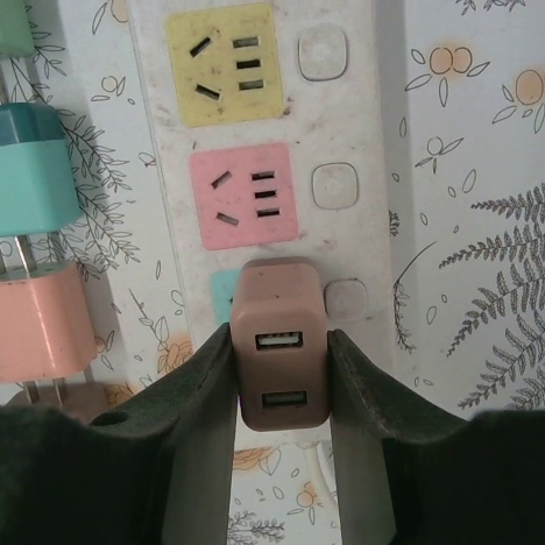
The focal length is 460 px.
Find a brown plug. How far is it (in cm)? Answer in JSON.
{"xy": [282, 305], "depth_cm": 12.0}
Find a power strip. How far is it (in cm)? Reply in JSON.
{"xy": [363, 128], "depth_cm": 15.2}
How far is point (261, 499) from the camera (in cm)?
23.3
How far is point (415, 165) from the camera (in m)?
0.186
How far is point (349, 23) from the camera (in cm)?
14.2
